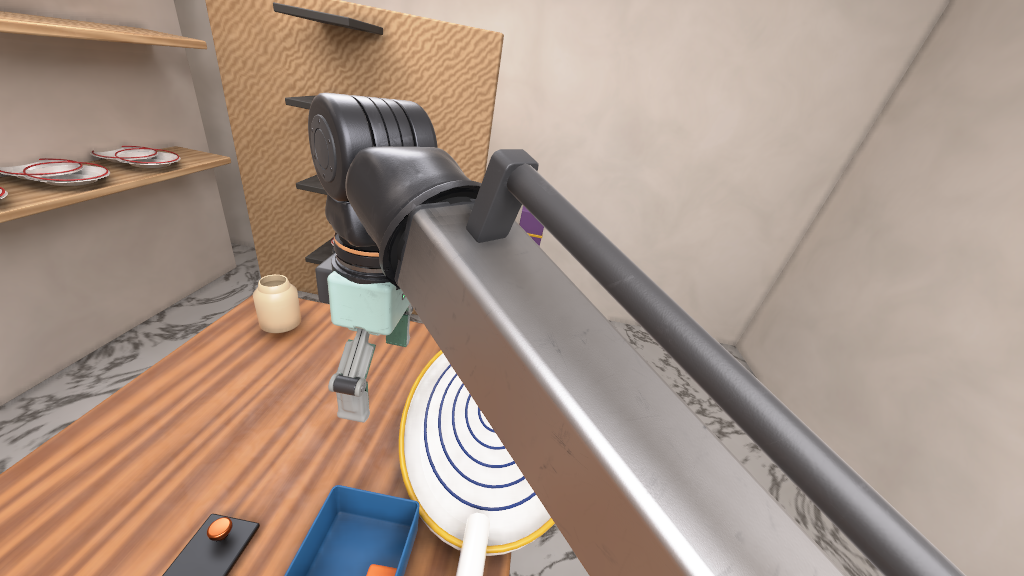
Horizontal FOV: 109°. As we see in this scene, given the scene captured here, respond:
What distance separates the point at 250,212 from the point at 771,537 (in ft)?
8.99

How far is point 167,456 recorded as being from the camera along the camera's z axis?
2.423 feet

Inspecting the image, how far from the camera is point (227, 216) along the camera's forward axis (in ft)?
9.01

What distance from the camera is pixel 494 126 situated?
88.38 inches

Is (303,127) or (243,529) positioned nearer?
(243,529)

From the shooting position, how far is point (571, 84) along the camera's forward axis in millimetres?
2093

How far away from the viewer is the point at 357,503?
26.78 inches

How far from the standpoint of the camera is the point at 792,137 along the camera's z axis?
210.8 cm

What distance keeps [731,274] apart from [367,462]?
2.59 metres

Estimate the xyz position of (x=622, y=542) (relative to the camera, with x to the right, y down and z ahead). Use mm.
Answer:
(40, 93, 134)

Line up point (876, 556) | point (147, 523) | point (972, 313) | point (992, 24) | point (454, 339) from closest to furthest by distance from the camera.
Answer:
point (876, 556) < point (454, 339) < point (147, 523) < point (972, 313) < point (992, 24)

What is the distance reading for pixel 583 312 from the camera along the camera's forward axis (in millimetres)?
181

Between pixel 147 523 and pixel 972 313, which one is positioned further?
pixel 972 313

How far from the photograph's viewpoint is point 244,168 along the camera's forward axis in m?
2.09

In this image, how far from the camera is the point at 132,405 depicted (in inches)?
32.17

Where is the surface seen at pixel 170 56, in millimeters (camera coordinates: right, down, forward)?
(-1738, -1178, 1868)

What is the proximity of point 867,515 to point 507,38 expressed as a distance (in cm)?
239.6

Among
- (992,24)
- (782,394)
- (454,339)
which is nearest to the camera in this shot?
(454,339)

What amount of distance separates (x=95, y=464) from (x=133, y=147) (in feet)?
5.86

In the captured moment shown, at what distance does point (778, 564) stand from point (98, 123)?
8.443ft

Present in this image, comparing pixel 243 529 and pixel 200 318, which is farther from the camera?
pixel 200 318

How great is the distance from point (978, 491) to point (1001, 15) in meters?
1.92

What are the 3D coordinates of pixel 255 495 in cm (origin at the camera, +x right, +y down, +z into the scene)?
(-49.3, 39.9, 70.6)
